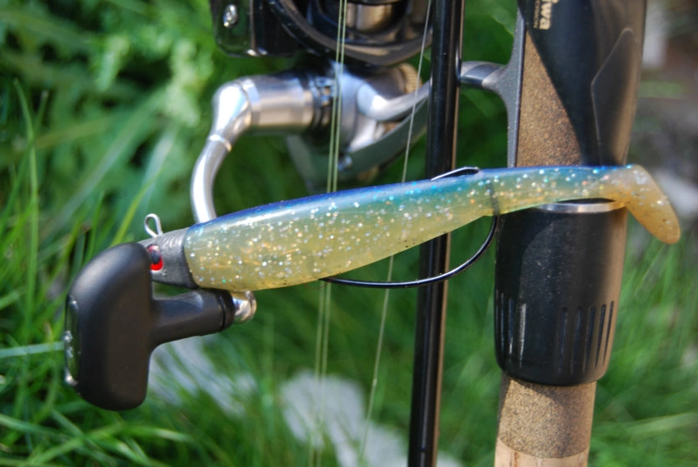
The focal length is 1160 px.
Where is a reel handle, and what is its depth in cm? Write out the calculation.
Position in the image: (129, 325)
Opposite edges: (66, 374), (203, 289)
Size in the image = √((203 − 66)² + (374 − 289)²) = 161 px
Real size ≈ 3.8 cm
Depth = focal length × real size ÷ size in the image = 1160 × 3.8 ÷ 161 = 27.4 cm
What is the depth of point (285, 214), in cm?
28.2
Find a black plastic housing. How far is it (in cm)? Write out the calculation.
Position in the image: (558, 293)
Opposite edges: (545, 383), (568, 212)
Size in the image = √((568 − 545)² + (383 − 212)²) = 173 px
Real size ≈ 4.3 cm
Depth = focal length × real size ÷ size in the image = 1160 × 4.3 ÷ 173 = 28.8 cm
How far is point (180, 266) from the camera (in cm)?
29.0
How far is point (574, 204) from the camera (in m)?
0.284
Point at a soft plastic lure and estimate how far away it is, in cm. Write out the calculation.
Position in the image: (383, 222)
Opposite edges: (153, 259), (650, 181)
Size in the image = √((650 − 153)² + (259 − 181)²) = 503 px
Real size ≈ 12.3 cm
Depth = focal length × real size ÷ size in the image = 1160 × 12.3 ÷ 503 = 28.4 cm
